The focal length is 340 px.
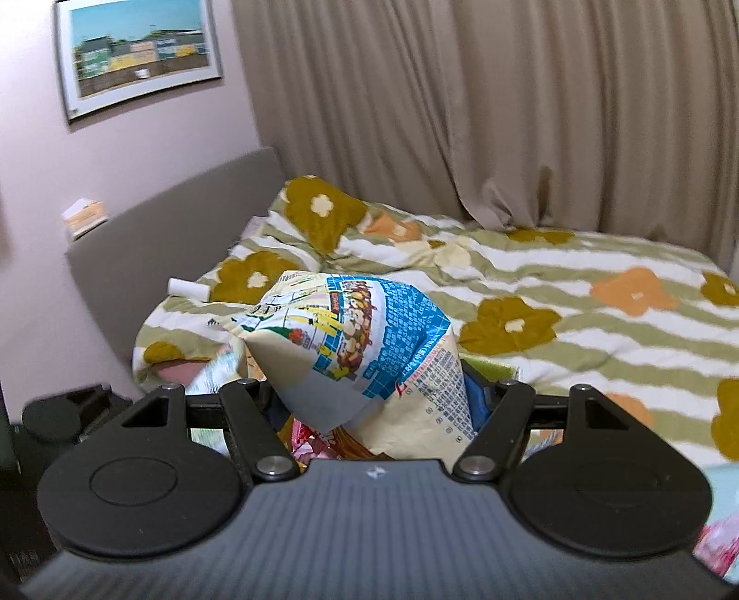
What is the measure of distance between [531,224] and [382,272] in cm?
60.8

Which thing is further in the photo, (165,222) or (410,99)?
(410,99)

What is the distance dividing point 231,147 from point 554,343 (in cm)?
147.5

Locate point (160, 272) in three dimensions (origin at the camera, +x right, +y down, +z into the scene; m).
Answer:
(-0.742, -0.047, 1.032)

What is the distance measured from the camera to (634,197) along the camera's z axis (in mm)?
996

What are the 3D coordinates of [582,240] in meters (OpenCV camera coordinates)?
(0.718, -0.158, 1.025)

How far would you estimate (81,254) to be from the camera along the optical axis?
77.6 centimetres

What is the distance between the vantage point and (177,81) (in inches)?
40.48

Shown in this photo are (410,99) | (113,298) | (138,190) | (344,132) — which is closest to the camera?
(113,298)

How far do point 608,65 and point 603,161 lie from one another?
375 millimetres

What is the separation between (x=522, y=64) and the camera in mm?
907

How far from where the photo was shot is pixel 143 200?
1.03 meters

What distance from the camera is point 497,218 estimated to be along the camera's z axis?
1.17 meters

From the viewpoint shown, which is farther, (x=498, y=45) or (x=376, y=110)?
(x=376, y=110)

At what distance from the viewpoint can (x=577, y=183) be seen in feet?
3.47

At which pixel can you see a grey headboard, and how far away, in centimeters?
(162, 231), 102.9 centimeters

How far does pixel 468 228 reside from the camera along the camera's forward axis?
4.013ft

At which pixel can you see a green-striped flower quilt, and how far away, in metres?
[531,286], 0.887 metres

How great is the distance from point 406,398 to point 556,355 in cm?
67.5
